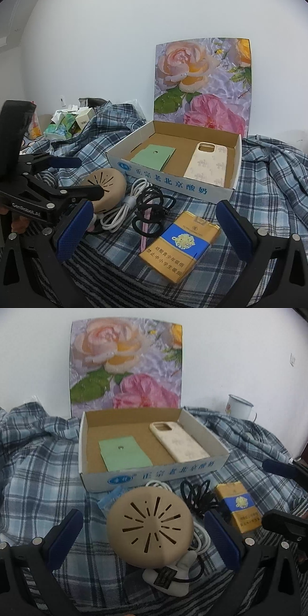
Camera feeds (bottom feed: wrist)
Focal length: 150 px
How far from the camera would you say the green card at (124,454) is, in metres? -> 0.230 m
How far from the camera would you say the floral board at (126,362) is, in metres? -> 0.289 m
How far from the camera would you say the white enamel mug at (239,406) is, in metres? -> 0.407 m
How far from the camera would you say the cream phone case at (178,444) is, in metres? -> 0.269 m
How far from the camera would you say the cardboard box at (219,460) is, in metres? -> 0.226 m
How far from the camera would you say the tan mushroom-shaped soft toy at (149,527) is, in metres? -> 0.113 m
